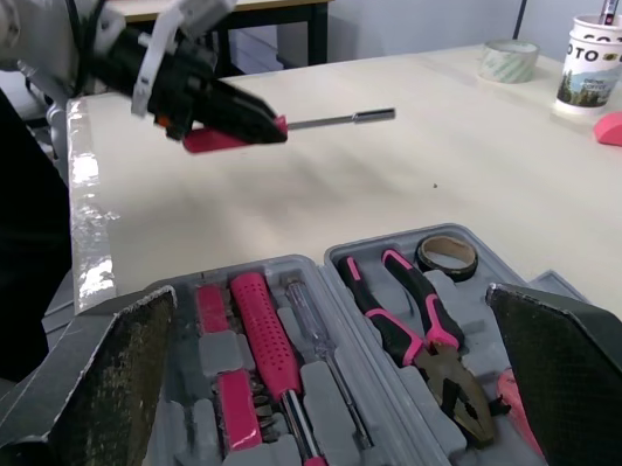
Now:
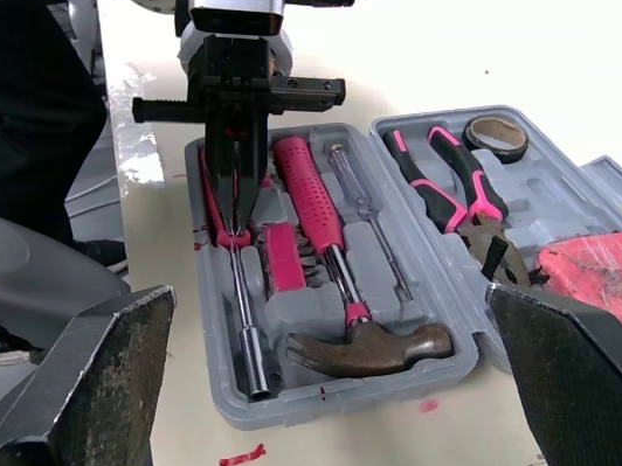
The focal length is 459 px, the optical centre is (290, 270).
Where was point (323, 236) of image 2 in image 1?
[279, 381]
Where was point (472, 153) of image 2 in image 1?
[425, 275]
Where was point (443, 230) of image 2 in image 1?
[401, 364]
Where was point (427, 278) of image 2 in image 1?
[386, 422]
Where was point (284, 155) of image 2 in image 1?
[240, 294]
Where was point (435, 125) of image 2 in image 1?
[387, 248]
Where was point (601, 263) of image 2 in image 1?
hidden
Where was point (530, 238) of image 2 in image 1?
[488, 364]
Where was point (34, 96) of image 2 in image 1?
[14, 220]
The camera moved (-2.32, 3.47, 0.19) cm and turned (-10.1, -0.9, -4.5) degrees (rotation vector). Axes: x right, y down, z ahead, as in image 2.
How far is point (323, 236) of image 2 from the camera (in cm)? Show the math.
Same point in image 1: (279, 381)
Lens distortion: small
With the camera's turn undone = (279, 381) rotated by (10.1, 0.9, 4.5) degrees = (281, 297)
Shift in y = 297 − 236 = 61 px
Pixels from centre = 297 − 270 = 27 px
Depth = (focal length × move down − pixels from centre × move ahead) ÷ shift = (459 × 3.47 − 27 × 0.19) ÷ 61 = (1592.73 − 5.13) ÷ 61 = 1587.6 ÷ 61 = 26.0 cm
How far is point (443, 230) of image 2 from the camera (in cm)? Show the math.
Same point in image 1: (401, 364)
Lens distortion: small
With the camera's turn undone = (401, 364) rotated by (10.1, 0.9, 4.5) degrees = (402, 291)
Shift in y = 291 − 230 = 61 px
Pixels from centre = 291 − 270 = 21 px
Depth = (focal length × move down − pixels from centre × move ahead) ÷ shift = (459 × 3.47 − 21 × 0.19) ÷ 61 = (1592.73 − 3.99) ÷ 61 = 1588.74 ÷ 61 = 26.0 cm
